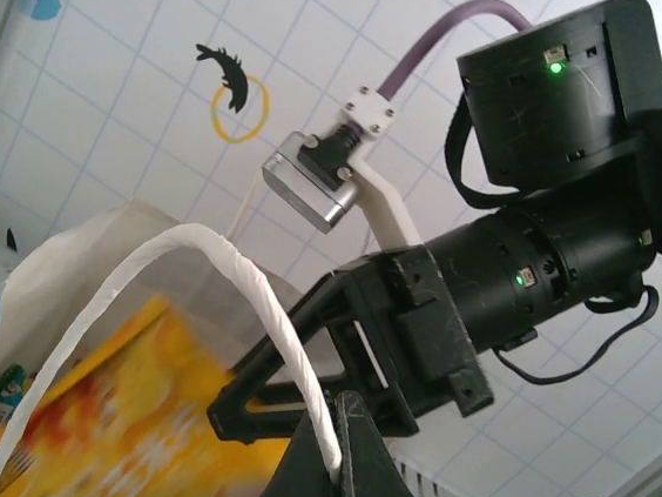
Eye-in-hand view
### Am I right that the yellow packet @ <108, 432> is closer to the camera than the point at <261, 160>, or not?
yes

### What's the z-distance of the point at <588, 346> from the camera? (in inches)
23 in

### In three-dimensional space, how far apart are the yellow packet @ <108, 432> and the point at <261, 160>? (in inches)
16 in

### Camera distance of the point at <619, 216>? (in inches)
8 in

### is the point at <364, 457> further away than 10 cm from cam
no

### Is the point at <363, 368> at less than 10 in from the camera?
yes

